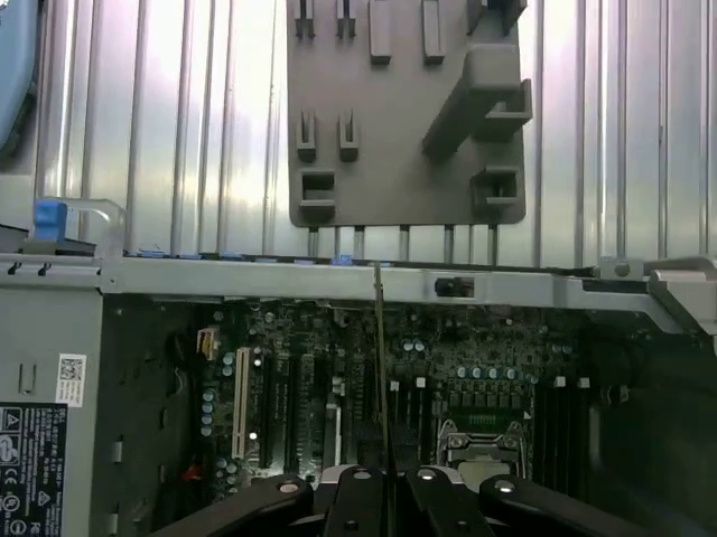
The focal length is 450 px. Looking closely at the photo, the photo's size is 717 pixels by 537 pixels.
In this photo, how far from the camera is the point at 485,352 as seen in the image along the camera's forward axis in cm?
37.1

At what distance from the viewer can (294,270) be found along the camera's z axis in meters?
0.216

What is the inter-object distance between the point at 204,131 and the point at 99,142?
0.300 ft

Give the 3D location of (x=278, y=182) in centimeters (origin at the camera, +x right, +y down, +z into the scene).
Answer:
(-6.8, -8.0, 38.7)

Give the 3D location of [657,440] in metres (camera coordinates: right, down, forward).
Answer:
(0.204, 0.112, 0.298)

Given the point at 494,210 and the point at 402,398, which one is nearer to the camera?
the point at 402,398

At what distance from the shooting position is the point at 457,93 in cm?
27.2

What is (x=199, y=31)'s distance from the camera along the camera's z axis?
0.391 m

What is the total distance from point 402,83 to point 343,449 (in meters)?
0.314

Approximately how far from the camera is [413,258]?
0.390 m

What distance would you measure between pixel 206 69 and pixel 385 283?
0.959 ft

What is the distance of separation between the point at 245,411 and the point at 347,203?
190 millimetres

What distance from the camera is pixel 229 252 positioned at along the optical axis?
0.382 m

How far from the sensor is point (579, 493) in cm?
36.6

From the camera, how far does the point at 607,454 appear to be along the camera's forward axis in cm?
35.2

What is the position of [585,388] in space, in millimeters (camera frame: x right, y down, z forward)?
(192, 96, 370)

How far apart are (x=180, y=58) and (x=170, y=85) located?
0.026 metres

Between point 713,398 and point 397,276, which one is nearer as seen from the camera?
point 397,276

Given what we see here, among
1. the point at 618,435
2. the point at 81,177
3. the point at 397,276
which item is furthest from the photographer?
the point at 81,177

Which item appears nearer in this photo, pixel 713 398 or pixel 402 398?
pixel 713 398

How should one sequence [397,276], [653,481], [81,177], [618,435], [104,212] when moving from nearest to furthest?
1. [397,276]
2. [104,212]
3. [653,481]
4. [618,435]
5. [81,177]

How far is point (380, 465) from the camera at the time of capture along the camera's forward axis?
0.137 meters

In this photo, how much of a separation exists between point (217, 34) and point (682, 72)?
0.429 m
